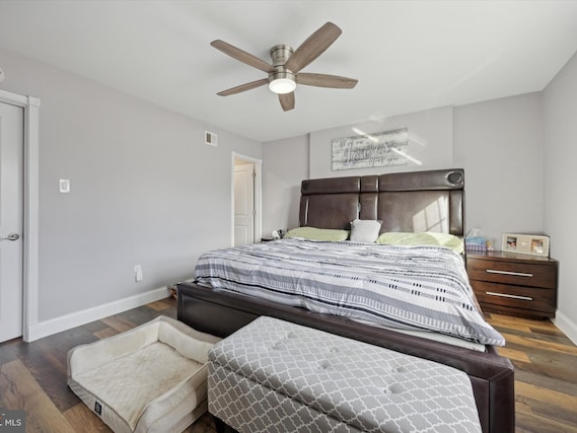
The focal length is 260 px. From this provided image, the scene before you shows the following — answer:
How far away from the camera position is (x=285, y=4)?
1.68 meters

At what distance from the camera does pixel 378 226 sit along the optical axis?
3383 mm

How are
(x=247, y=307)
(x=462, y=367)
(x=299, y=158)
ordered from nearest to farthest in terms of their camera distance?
1. (x=462, y=367)
2. (x=247, y=307)
3. (x=299, y=158)

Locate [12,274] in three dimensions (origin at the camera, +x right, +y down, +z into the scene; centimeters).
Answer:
(-242, 51, 216)

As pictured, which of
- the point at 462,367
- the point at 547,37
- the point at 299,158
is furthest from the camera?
the point at 299,158

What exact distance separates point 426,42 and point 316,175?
7.94 feet

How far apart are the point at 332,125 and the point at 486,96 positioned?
1.91 meters

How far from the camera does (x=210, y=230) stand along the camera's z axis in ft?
13.0

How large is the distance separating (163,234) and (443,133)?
388 cm

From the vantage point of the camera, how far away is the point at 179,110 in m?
3.34

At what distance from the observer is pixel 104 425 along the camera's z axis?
4.34ft

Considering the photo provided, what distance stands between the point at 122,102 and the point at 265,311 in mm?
2802

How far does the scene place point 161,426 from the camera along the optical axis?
3.86 feet

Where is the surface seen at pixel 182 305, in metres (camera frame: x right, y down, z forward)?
(-0.90, 0.75, 2.13)

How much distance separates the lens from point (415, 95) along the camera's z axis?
121 inches

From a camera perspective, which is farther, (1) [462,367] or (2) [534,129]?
(2) [534,129]

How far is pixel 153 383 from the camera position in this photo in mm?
1577

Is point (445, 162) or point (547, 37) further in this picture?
point (445, 162)

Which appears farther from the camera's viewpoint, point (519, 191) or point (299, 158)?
point (299, 158)

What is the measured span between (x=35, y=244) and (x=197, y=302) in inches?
62.4

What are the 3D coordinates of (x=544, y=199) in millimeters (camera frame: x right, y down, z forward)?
(2886, -194, 3015)

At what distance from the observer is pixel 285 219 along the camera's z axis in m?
4.70

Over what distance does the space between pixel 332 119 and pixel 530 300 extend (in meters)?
3.12
